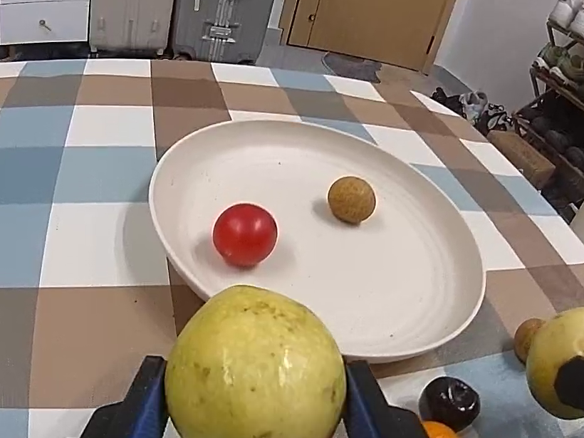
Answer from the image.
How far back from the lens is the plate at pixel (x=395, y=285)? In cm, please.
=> 24.3 centimeters.
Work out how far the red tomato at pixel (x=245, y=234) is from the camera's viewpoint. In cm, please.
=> 21.0 centimeters.
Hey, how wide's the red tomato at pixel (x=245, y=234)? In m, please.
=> 0.031 meters.
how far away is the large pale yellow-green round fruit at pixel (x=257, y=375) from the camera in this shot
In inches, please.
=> 3.7 inches.
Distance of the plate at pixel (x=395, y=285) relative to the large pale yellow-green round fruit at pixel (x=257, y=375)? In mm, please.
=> 169 millimeters.
